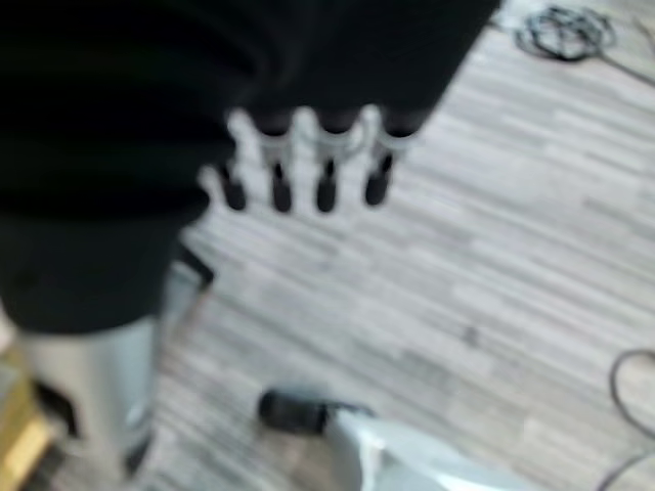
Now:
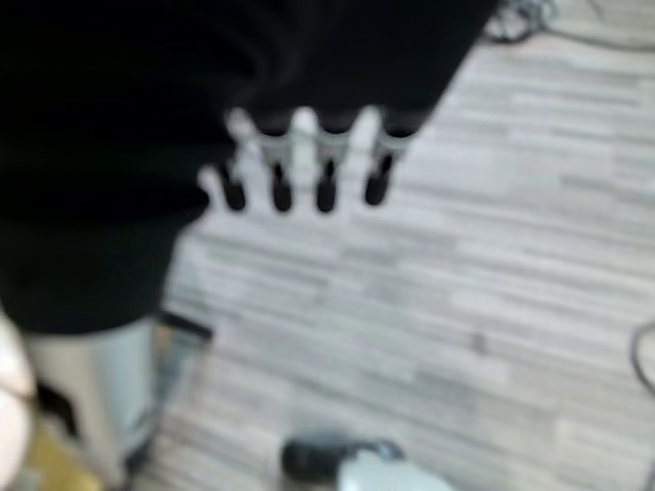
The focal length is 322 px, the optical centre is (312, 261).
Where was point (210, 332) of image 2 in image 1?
[212, 275]
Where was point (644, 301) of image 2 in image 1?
[636, 330]
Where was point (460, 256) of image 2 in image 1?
[470, 252]
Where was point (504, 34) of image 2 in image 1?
[561, 51]
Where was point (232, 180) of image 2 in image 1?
on the gripper
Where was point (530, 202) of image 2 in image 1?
[550, 216]
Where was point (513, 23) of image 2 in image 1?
[571, 42]
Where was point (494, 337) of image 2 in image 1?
[487, 334]
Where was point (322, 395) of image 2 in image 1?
[311, 354]
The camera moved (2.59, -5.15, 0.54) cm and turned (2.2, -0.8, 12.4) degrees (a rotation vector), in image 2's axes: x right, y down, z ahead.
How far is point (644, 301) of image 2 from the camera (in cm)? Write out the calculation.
Same point in image 1: (636, 330)
Lens distortion: small
With the camera's turn undone = (636, 330) rotated by (-2.2, 0.8, -12.4) degrees = (656, 271)
Disparity in y = 271 − 301 = -30 px
Pixels from centre = 271 − 261 = 10 px
Depth = (focal length × move down − pixels from centre × move ahead) ÷ disparity = (322 × (-5.15) − 10 × 0.54) ÷ (-30) = (-1658.3 − 5.4) ÷ (-30) = -1663.7 ÷ (-30) = 55.5 cm
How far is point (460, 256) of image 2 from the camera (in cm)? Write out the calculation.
Same point in image 1: (470, 252)
Lens distortion: small
With the camera's turn undone = (470, 252) rotated by (-2.2, 0.8, -12.4) degrees = (471, 230)
Disparity in y = 230 − 256 = -26 px
Pixels from centre = 230 − 261 = -31 px
Depth = (focal length × move down − pixels from centre × move ahead) ÷ disparity = (322 × (-5.15) − (-31) × 0.54) ÷ (-26) = (-1658.3 − (-16.74)) ÷ (-26) = -1641.56 ÷ (-26) = 63.1 cm
